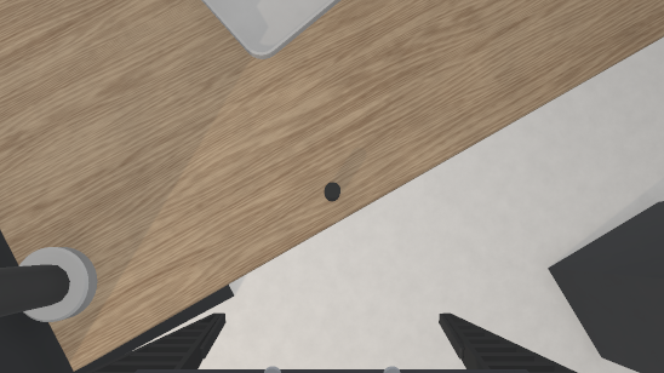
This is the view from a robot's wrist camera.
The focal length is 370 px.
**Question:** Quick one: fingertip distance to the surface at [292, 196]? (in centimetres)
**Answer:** About 33.0 cm

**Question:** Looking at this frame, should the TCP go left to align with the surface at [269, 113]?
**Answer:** Yes

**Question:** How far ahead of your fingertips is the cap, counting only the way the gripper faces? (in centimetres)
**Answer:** About 29.8 cm

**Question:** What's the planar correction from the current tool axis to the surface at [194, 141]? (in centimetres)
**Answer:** 17.9 cm to the left and 7.1 cm up

